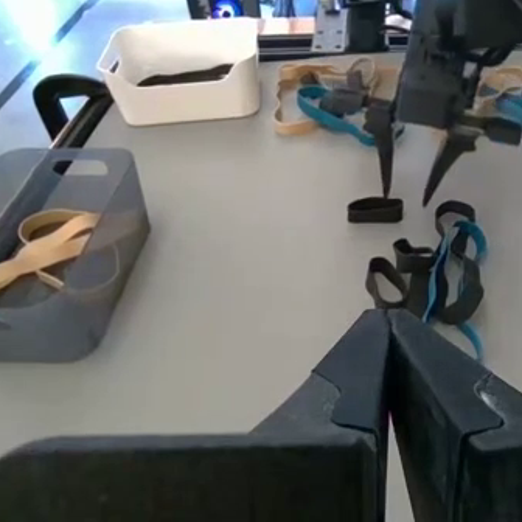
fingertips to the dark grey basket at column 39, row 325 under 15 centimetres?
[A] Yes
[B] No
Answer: B
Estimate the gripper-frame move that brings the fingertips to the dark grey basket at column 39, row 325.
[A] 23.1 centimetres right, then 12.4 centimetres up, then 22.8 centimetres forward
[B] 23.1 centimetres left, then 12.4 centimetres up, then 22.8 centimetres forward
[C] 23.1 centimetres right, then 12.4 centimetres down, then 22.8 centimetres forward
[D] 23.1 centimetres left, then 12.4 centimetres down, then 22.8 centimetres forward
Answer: D
